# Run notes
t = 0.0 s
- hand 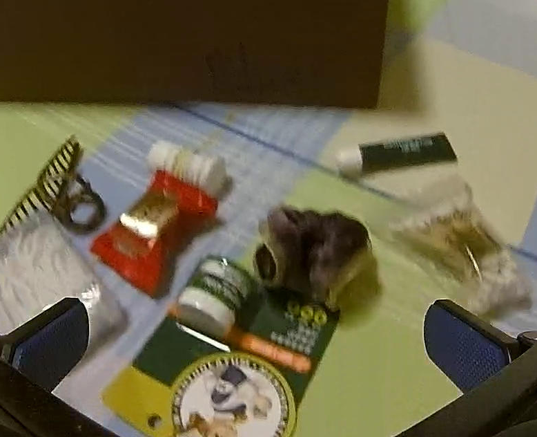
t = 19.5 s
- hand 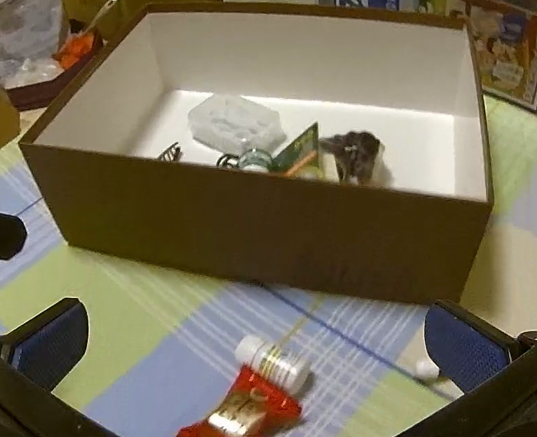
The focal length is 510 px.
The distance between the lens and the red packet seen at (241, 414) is three hundred three millimetres.
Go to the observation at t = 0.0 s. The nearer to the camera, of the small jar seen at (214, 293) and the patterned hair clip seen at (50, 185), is the small jar.
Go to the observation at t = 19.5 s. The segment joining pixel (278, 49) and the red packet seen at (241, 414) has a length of three hundred sixty-five millimetres.
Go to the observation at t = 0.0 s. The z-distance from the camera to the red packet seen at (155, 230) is two hundred eighty-seven millimetres.
